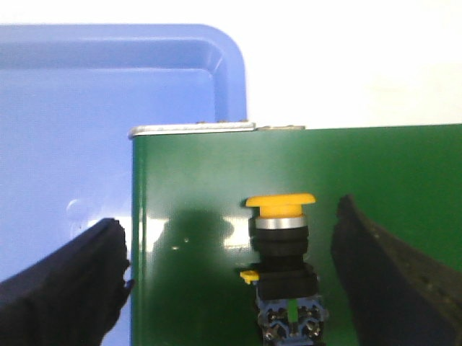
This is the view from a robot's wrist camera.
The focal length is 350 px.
How far is the blue tray @ <79, 84> displaced sideways from the gripper fingers? left 11.6cm
how far ahead along the gripper direction is the blue tray @ <79, 84> 18.8cm
If I want the jaws centered on the blue tray @ <79, 84> vertically in the wrist view, how far up or down do I go? up 2.8cm
